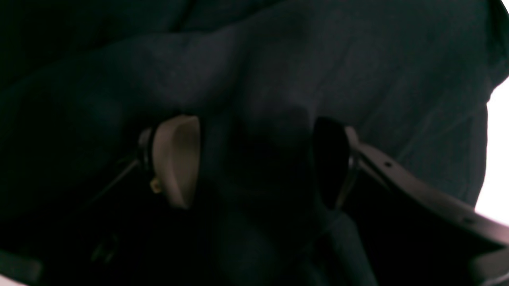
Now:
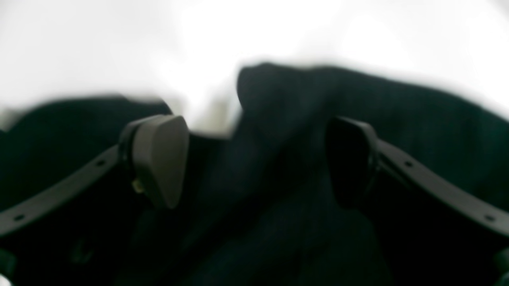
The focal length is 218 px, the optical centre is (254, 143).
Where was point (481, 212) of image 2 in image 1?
on the gripper
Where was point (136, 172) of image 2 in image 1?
on the gripper
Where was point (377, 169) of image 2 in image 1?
on the gripper
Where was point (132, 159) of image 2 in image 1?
on the gripper
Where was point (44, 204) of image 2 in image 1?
on the gripper
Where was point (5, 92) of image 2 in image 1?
out of view
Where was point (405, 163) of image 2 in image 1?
on the gripper
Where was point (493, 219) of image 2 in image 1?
on the gripper
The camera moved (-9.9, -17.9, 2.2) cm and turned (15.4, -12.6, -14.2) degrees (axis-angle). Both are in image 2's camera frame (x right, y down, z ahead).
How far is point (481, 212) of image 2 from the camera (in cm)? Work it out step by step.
Same point in image 1: it moves with the camera, so can't triangulate
Depth by eye ≈ 4.9 cm
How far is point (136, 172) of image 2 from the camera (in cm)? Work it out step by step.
Same point in image 1: it moves with the camera, so can't triangulate
Depth by eye ≈ 7.3 cm
